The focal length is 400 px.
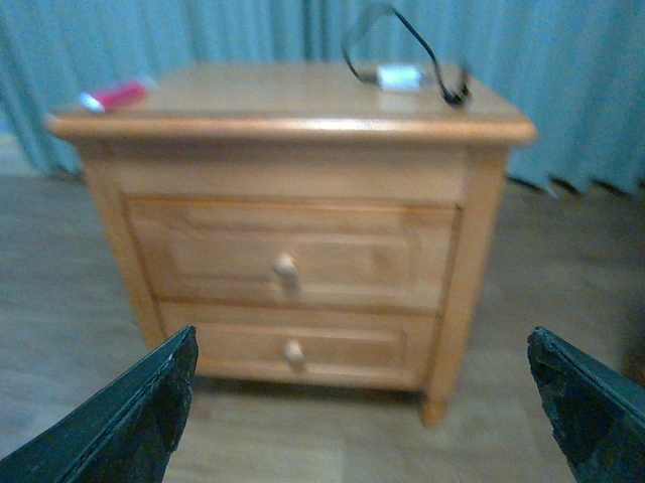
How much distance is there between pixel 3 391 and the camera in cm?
71.6

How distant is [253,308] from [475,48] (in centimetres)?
112.3

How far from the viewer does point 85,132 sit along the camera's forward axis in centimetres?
41.0

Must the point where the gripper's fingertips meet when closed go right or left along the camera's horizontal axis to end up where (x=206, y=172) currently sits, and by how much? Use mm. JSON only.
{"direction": "left", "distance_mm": 135}

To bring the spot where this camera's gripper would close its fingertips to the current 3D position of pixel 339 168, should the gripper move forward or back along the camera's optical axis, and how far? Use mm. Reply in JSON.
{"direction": "forward", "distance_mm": 317}

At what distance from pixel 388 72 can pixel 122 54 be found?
48.41 inches

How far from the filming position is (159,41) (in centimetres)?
130.8

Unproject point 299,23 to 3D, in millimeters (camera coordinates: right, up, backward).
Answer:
(-73, 701, -1253)

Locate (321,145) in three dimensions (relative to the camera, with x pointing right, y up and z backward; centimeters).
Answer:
(-0.1, 10.2, -40.3)

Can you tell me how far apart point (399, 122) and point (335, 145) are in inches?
2.63

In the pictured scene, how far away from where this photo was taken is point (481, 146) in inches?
15.22

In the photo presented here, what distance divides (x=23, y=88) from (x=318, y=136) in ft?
5.25

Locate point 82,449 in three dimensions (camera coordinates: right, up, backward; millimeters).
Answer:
(-37, -31, -61)

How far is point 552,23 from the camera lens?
1.15 m

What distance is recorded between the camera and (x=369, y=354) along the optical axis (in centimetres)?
56.0

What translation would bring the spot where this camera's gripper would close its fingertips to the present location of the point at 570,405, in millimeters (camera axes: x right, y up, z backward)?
(45, -11, 16)

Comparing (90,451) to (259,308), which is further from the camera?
(259,308)

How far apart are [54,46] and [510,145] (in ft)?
5.21

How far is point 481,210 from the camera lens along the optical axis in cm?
42.6

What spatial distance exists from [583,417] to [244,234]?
0.42m

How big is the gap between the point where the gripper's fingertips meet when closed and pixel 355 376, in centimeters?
51.8

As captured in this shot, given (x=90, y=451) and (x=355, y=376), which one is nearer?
(x=90, y=451)

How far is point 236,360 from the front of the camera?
594 mm

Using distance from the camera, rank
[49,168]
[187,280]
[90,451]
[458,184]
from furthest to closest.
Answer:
[49,168]
[187,280]
[458,184]
[90,451]

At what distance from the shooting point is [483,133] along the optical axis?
1.222 feet

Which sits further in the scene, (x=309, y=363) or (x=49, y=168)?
(x=49, y=168)

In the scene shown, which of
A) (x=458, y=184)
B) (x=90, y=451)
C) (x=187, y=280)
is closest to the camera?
(x=90, y=451)
